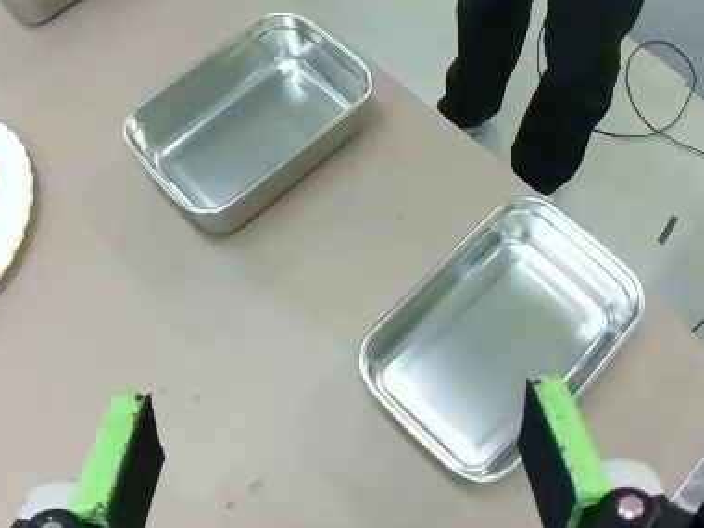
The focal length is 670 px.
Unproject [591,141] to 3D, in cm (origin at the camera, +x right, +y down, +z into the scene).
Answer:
(61.2, -30.2, 160.2)

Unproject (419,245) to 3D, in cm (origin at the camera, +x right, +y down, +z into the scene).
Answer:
(5.2, -1.4, 51.5)

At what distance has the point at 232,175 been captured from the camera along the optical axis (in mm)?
543

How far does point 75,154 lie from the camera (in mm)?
557

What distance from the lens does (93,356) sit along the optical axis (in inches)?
19.03

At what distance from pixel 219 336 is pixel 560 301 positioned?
25.8 centimetres

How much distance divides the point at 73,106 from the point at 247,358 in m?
0.301

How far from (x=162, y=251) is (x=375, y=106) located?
0.219 metres

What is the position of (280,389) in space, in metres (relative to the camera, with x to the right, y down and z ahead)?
(-0.050, 0.091, 0.473)

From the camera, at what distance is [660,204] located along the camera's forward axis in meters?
1.527

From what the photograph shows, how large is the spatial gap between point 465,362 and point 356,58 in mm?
254

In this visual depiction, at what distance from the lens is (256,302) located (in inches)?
19.67

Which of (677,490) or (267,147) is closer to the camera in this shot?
(677,490)

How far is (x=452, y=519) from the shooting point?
43.4cm

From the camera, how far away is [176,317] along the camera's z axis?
495 millimetres

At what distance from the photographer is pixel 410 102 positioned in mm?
567

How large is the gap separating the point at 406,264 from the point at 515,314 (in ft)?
0.300

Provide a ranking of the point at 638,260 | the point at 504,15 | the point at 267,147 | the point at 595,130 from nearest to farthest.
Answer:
the point at 267,147 < the point at 504,15 < the point at 638,260 < the point at 595,130

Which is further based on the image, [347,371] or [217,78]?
[217,78]

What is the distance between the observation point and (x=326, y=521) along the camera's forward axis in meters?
0.436

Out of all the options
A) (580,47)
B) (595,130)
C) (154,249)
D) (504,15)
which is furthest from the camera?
(595,130)

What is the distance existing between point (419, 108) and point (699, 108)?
142.8cm

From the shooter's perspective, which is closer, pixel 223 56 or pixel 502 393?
pixel 502 393
